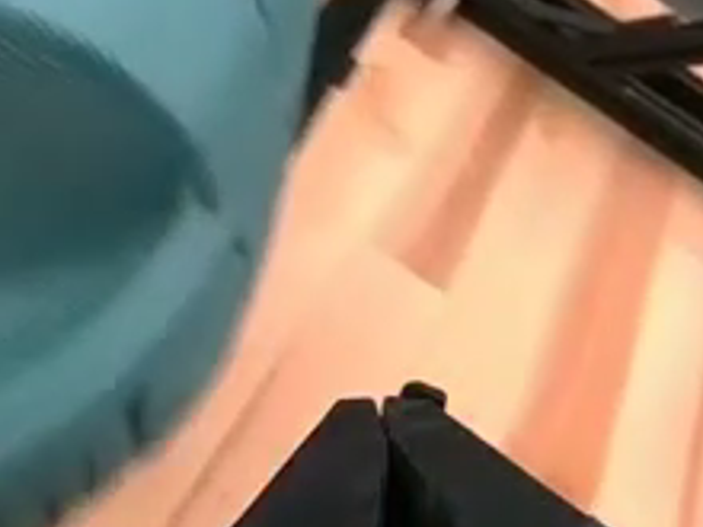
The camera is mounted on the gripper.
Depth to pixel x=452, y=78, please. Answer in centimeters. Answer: Around 57.2 centimeters
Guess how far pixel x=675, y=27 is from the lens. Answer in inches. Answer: Around 23.5 inches
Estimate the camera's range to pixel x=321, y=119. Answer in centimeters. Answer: Around 49.1 centimeters
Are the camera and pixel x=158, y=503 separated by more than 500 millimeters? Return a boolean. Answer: False
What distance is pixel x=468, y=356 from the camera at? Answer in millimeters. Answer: Around 437 millimeters
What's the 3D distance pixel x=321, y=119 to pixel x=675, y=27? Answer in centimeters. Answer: Around 23.3 centimeters
